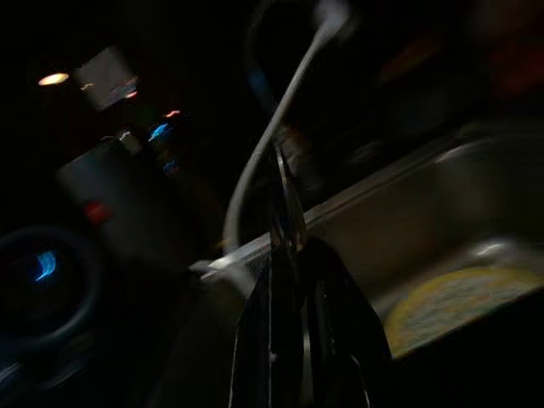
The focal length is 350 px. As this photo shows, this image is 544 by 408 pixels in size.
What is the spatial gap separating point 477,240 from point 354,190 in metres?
0.195

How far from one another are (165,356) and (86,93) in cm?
48.6

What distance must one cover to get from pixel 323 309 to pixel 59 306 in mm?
413

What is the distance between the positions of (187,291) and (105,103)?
372 mm

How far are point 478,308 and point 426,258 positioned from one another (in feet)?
0.375

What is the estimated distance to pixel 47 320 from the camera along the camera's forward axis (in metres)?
0.380

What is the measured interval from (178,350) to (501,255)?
462 mm

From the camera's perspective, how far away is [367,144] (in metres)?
0.607

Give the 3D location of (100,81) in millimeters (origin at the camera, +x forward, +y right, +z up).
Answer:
(626, -312, 210)

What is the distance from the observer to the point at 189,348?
0.431 meters

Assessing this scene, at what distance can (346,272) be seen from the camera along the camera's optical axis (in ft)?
0.280

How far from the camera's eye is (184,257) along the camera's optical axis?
581 mm

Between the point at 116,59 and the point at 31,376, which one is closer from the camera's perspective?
the point at 31,376

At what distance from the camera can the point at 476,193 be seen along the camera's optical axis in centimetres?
49.4

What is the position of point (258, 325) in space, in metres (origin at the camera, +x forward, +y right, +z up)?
(0.071, -0.003, -0.027)

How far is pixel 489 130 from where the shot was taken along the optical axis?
48.9 cm

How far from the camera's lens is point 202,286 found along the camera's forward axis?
0.537 m

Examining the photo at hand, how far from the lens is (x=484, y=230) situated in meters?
0.504

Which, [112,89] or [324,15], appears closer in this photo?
[324,15]

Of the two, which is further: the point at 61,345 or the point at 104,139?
the point at 104,139

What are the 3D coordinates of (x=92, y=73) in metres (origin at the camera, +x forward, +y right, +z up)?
(0.625, -0.326, 0.223)
